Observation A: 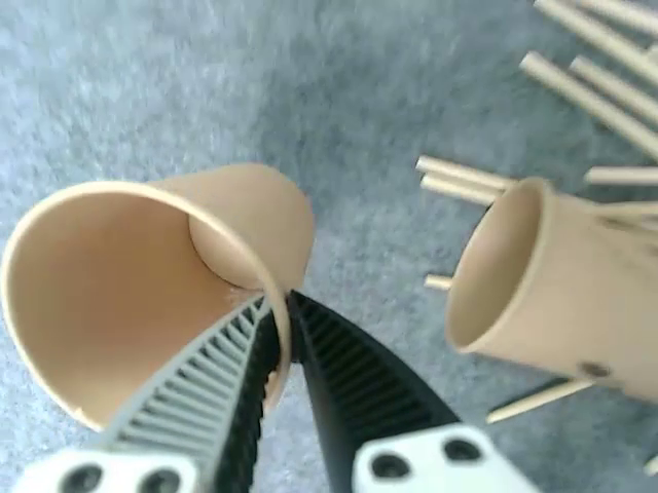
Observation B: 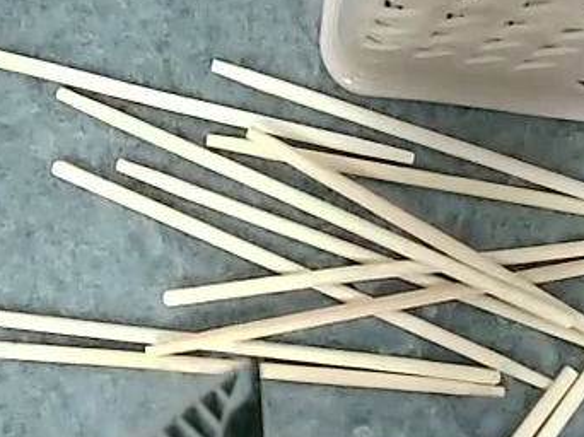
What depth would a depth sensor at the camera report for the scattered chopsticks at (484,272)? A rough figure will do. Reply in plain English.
I'd estimate 25 cm.
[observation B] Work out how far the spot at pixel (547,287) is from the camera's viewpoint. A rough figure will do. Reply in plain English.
I'd estimate 26 cm.
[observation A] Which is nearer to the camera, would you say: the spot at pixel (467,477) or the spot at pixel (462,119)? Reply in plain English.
The spot at pixel (467,477) is closer to the camera.
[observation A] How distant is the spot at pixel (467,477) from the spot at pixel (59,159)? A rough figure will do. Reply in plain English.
22 cm
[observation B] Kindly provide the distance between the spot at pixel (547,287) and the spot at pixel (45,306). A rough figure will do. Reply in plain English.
Looks like 17 cm.
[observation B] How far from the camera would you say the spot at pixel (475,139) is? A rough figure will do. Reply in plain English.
I'd say 25 cm.
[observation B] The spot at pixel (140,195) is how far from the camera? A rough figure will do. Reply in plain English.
It's roughly 25 cm from the lens.
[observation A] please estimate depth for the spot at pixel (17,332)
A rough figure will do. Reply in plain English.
Approximately 13 cm.
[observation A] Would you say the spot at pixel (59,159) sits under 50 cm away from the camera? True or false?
True
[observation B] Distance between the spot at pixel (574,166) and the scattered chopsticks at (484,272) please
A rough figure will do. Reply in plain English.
It comes to 5 cm.
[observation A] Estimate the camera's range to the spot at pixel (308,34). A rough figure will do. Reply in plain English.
It's about 19 cm away.
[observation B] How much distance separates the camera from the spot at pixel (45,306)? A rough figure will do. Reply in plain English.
Close to 25 cm.
